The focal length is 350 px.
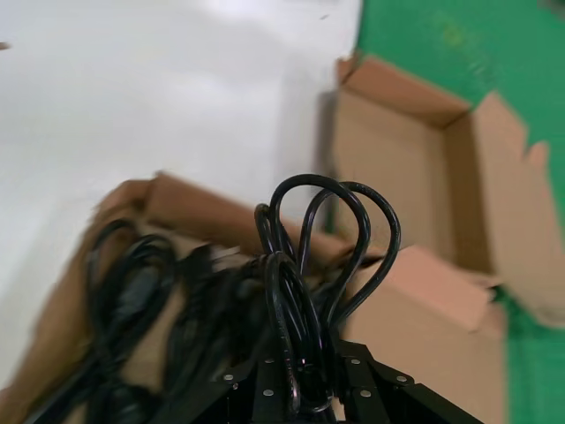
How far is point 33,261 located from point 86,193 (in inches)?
2.69

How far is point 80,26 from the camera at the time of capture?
361 mm

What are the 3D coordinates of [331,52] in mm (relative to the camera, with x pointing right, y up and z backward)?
(66, 227, -484)

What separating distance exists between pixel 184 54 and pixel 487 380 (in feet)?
1.615

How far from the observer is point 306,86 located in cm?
44.2

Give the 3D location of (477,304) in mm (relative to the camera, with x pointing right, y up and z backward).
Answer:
(202, -95, -360)

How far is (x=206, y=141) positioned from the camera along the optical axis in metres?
0.363

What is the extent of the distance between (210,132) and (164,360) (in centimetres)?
22.6

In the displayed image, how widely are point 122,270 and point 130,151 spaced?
0.125m

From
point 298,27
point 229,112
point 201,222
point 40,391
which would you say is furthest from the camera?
point 298,27

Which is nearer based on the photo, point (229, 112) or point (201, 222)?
point (201, 222)

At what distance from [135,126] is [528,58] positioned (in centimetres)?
76.6

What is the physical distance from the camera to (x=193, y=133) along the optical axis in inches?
14.24

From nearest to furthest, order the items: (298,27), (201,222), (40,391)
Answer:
(40,391) < (201,222) < (298,27)

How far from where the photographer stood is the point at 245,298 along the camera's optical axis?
0.283m

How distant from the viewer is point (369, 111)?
1.494 feet

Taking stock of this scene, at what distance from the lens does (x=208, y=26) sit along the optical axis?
421 mm

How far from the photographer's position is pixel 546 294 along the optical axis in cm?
43.3

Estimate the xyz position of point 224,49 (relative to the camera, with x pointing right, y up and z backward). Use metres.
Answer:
(-0.072, 0.200, -0.417)

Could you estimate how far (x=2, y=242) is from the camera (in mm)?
270

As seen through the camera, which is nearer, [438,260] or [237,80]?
[438,260]

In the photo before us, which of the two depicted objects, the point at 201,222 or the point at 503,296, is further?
the point at 503,296

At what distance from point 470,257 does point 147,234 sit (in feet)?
1.177
